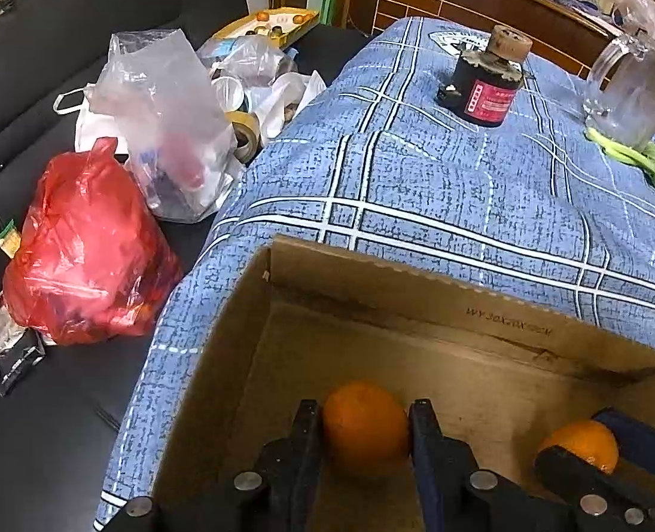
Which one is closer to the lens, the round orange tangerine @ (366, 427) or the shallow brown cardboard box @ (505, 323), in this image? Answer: The nearer one is the round orange tangerine.
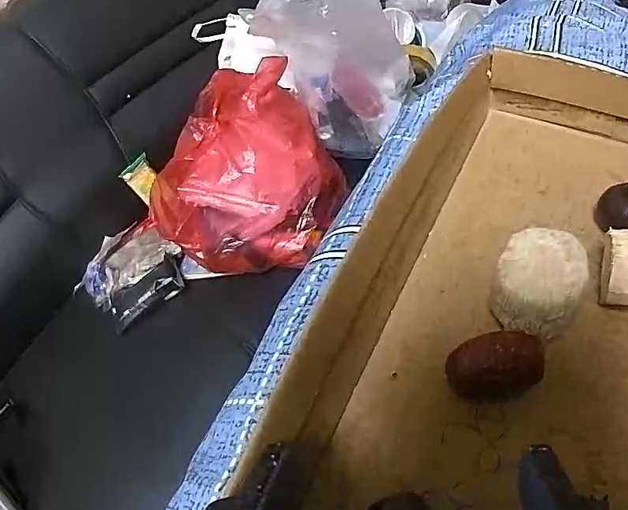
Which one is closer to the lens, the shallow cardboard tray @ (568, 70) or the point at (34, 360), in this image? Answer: The nearer one is the shallow cardboard tray @ (568, 70).
